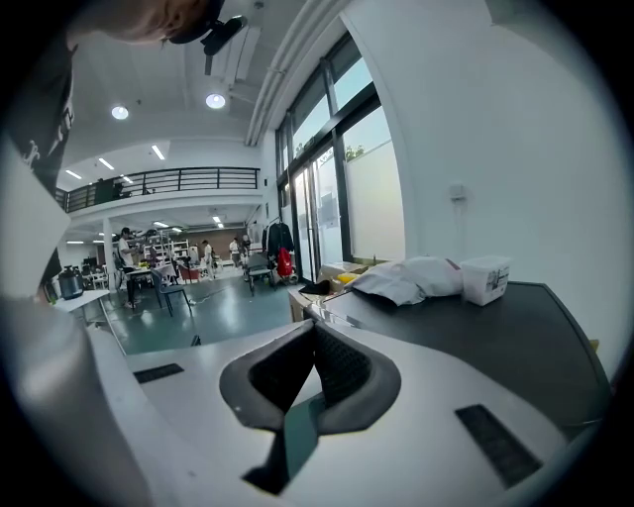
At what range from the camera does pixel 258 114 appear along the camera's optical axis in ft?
10.845

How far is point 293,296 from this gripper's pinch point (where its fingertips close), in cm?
135.3

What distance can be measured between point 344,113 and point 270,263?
9.886ft

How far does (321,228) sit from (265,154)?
3211mm

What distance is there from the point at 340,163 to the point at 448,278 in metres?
1.983

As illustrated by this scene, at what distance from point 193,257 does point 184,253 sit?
1.808ft

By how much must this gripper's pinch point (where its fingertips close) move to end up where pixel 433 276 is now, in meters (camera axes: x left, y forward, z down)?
(-0.292, 0.196, 0.018)

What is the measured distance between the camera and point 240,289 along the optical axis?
322.6cm

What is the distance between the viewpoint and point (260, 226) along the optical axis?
4888 millimetres

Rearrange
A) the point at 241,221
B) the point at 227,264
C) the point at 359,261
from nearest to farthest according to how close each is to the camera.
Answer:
the point at 359,261 < the point at 227,264 < the point at 241,221

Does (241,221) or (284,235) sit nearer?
(284,235)

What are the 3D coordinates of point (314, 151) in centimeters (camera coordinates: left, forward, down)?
(1.2, 230.9, -165.0)

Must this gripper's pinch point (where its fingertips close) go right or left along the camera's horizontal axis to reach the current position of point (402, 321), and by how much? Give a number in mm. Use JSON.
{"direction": "right", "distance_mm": 176}

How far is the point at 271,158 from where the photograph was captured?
3969 millimetres

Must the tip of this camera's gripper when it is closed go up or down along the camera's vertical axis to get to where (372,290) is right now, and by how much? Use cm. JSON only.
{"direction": "down", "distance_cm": 5.9}

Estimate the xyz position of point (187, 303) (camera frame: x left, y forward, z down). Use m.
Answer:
(2.257, 2.086, 0.998)

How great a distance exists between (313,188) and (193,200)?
387.3 cm

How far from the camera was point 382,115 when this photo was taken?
1229mm

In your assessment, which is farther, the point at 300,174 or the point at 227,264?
the point at 227,264

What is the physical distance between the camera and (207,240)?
19.346 ft

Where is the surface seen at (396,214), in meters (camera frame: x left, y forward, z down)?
(-0.786, 1.325, -0.318)

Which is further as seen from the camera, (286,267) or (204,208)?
(204,208)

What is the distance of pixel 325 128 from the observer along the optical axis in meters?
1.920

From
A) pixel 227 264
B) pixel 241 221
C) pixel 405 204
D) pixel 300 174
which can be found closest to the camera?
pixel 405 204

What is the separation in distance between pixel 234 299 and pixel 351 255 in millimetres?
2364

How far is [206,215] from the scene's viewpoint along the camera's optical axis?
17.652 ft

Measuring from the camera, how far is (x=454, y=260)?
70.2cm
